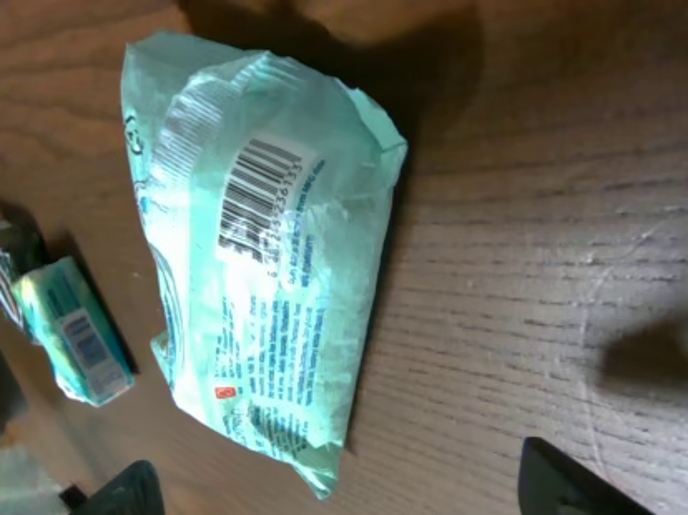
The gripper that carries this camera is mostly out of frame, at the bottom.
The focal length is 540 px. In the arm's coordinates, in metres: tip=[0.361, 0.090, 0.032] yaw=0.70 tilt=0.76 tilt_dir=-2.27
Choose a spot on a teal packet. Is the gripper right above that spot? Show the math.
Teal packet: at (268, 152)
Spot straight below the gripper: (464, 370)
Gap right in the image: about -0.031 m
Gap up in the image: about 0.050 m
Image right, in the arm's axes = (cos(yaw), sin(yaw)) = (cos(0.70), sin(0.70)) = (0.765, 0.644)
Image up, in the arm's axes = (-sin(yaw), cos(yaw)) = (-0.644, 0.765)
Move = gap right * image right + gap up * image up = -0.031 * (0.765, 0.644) + 0.050 * (-0.644, 0.765) = (-0.056, 0.018) m
Target = tip + move = (0.361, 0.090) + (-0.056, 0.018) = (0.305, 0.108) m
Length of the move = sqrt((-0.056)^2 + 0.018^2) = 0.059 m
Lined up (within 0.02 m)? 0.059 >= 0.02, so no
